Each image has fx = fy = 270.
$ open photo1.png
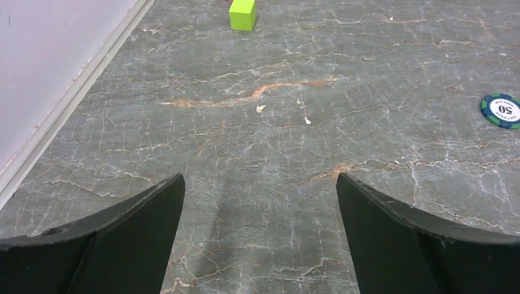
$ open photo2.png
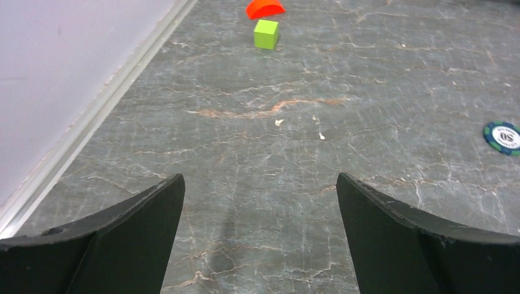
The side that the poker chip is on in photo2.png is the right.
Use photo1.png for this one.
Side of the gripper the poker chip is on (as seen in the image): right
